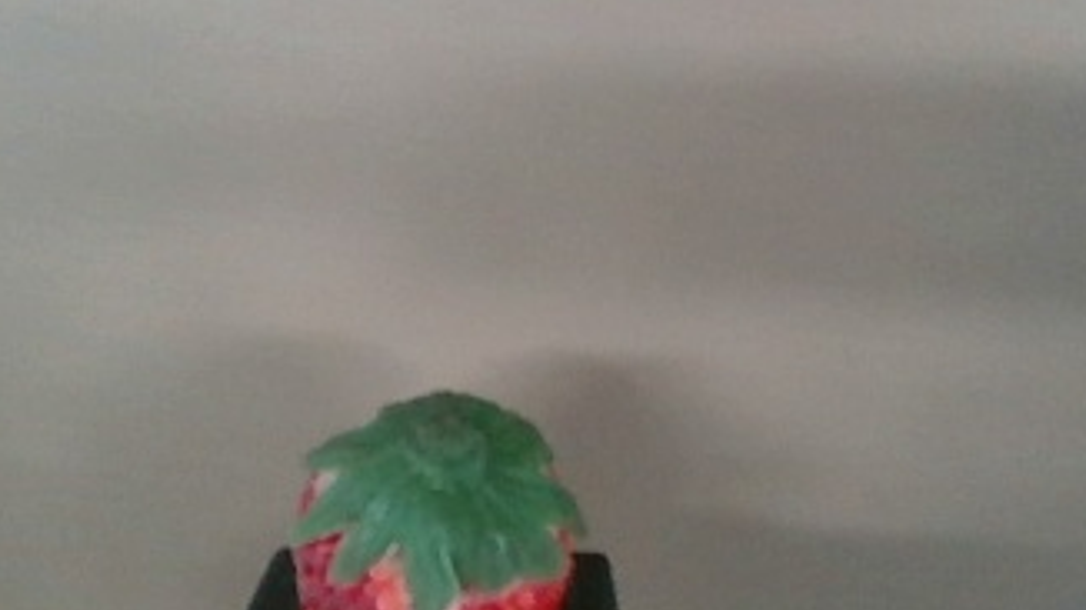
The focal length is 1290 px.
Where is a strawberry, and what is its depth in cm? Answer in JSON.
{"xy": [438, 525], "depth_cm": 13.4}
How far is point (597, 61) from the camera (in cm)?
17.7
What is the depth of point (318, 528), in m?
0.138
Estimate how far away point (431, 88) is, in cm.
17.9
